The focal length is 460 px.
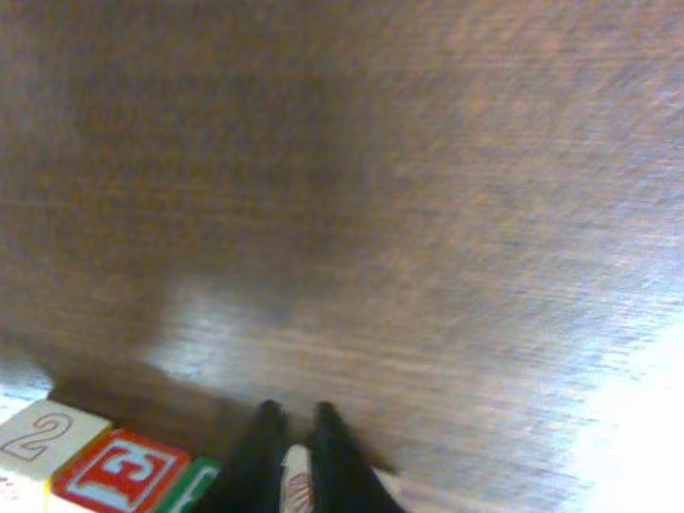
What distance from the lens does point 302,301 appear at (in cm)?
11.8

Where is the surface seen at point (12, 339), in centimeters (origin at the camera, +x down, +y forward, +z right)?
(2.9, 14.9, -11.4)

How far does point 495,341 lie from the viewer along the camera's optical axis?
10.8 cm

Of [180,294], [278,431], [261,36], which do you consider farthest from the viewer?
[180,294]

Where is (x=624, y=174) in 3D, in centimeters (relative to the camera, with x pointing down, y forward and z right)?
(-1.6, 9.4, 5.4)

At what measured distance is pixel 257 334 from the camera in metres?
0.123

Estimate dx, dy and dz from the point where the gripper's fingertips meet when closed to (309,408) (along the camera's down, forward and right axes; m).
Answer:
(0.007, 0.031, 0.001)

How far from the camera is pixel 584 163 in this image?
0.095 metres

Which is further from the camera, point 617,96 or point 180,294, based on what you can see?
point 180,294

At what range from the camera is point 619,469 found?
0.110m

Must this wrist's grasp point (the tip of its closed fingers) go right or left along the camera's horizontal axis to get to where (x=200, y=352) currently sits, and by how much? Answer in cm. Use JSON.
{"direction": "left", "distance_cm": 3.1}

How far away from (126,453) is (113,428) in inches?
0.58

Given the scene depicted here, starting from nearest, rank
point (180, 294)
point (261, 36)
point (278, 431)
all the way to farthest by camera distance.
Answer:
point (278, 431) → point (261, 36) → point (180, 294)

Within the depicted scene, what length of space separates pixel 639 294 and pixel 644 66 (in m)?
0.043

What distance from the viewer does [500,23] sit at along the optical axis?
9.1 centimetres

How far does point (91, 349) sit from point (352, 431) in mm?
86

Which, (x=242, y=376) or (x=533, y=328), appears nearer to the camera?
(x=533, y=328)

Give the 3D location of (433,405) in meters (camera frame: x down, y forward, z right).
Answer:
(0.037, 0.116, 0.022)

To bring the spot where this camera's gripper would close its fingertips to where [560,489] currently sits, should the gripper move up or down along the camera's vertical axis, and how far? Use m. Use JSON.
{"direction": "down", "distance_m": 0.021}

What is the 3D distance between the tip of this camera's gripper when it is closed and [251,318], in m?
0.036

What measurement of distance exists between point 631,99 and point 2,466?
177 mm

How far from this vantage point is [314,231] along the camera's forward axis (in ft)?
0.366

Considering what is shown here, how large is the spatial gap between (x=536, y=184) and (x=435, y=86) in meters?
0.029

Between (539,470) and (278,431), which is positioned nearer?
(278,431)

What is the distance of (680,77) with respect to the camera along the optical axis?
8.8 centimetres

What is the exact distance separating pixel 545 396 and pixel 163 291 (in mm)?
101

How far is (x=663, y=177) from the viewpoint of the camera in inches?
3.64
